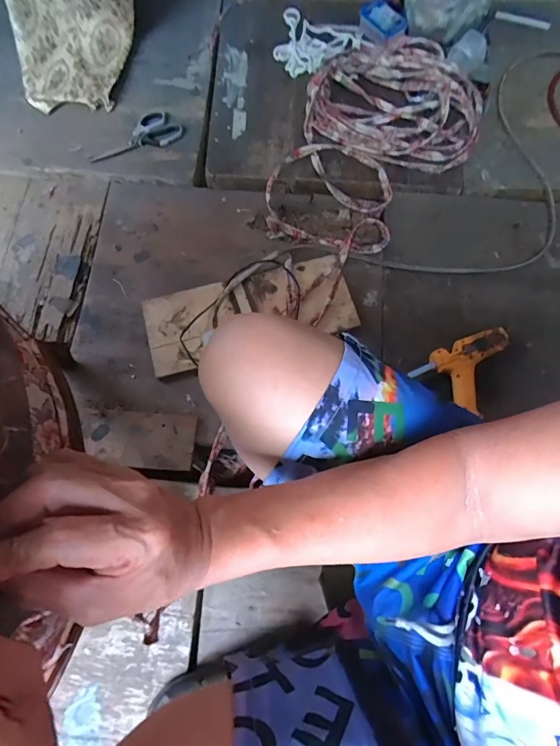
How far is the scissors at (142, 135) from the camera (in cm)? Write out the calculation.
Edges: (91, 158), (181, 138)
Physical span across the line of sight ≈ 21.0 cm
Apparent span = √((181 - 91)² + (158 - 138)²) = 92 px
Focal length ≈ 420 px
Distance = focal length · physical span / apparent span = 420 · 21.0 / 92 = 95.9 cm
